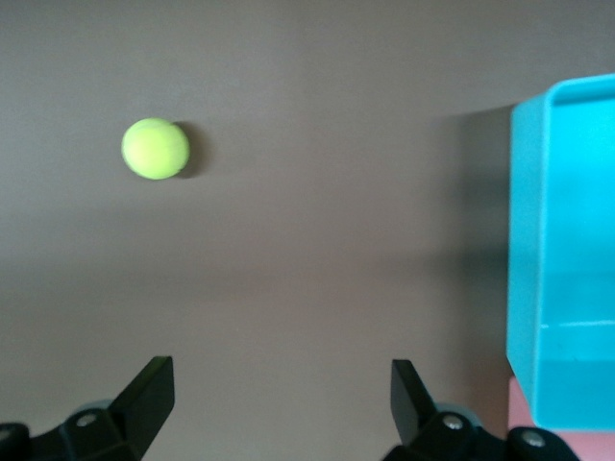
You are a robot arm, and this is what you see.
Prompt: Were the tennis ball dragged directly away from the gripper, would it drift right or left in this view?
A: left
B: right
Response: A

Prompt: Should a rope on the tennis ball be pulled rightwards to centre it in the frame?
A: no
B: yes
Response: B

